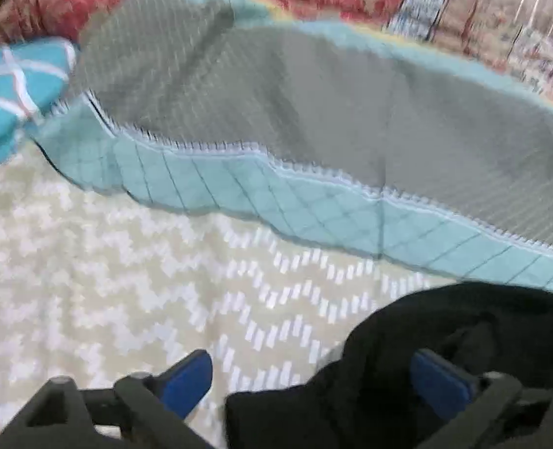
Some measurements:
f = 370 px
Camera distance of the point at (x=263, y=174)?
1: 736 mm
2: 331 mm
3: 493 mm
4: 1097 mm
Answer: 2
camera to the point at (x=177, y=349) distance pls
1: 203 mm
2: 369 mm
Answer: 1
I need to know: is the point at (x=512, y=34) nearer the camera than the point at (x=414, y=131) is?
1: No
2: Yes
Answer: 1
